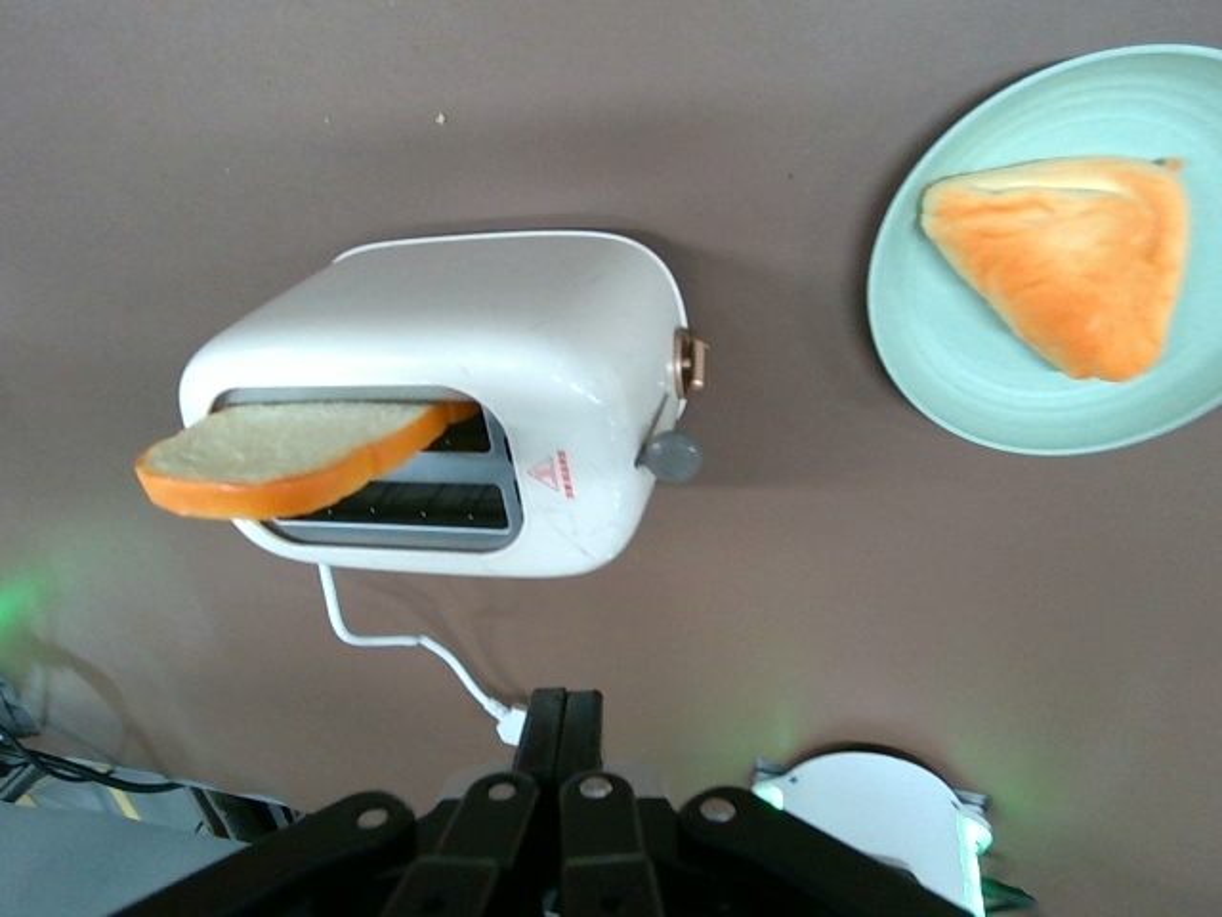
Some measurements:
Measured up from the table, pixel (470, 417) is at 14.0 centimeters.
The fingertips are 31.6 centimeters off the table.
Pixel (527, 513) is 16.2 centimeters above the table.
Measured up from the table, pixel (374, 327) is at 14.5 centimeters.
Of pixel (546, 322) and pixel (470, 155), pixel (470, 155) is lower.
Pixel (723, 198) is 0.0 centimeters above the table.
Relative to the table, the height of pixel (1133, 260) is 3.9 centimeters.
